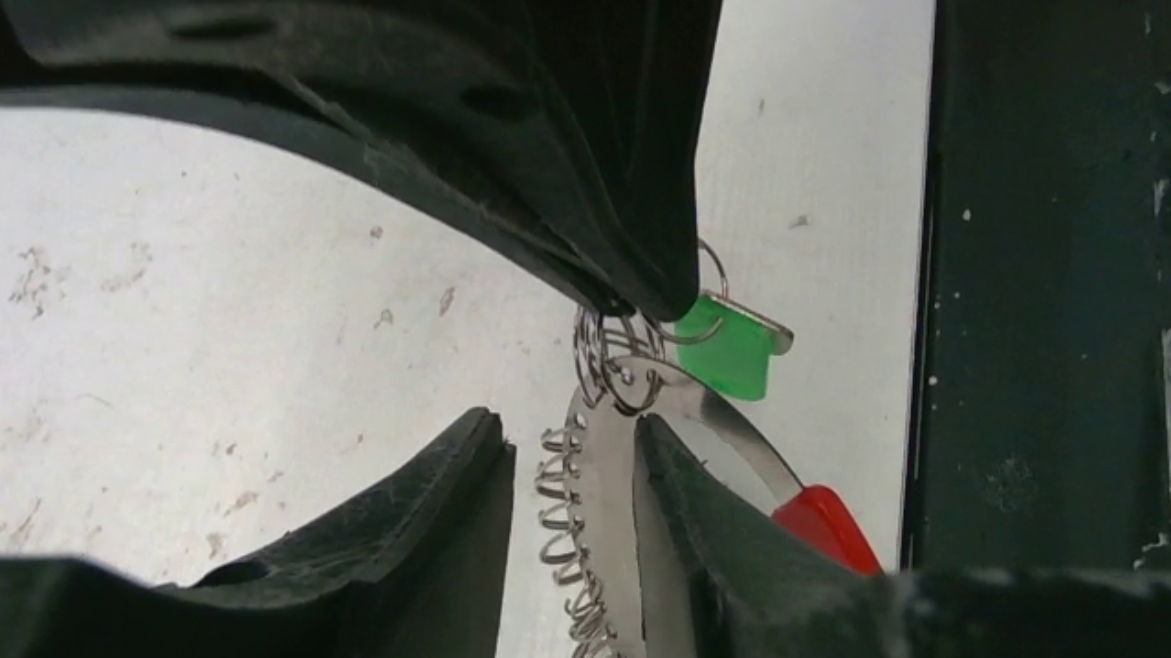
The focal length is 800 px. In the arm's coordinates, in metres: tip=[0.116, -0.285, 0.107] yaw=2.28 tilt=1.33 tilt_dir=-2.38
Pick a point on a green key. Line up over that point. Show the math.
Green key: at (724, 358)
Spot straight below the gripper: (565, 425)
Offset right in the picture ≈ 0.029 m
Offset up in the picture ≈ 0.016 m
Picture right, in the arm's axes = (cos(yaw), sin(yaw)) = (cos(2.28), sin(2.28)) = (-0.651, 0.759)
Picture up, in the arm's axes = (-sin(yaw), cos(yaw)) = (-0.759, -0.651)
Move = offset right × picture right + offset up × picture up = 0.029 × (-0.651, 0.759) + 0.016 × (-0.759, -0.651) = (-0.031, 0.012) m
Goal = tip + move = (0.116, -0.285) + (-0.031, 0.012) = (0.085, -0.273) m
Distance to move = √((-0.031)² + 0.012²) = 0.033 m
Lined up to begin with (within 0.02 m)? 0.033 ≥ 0.02, so no
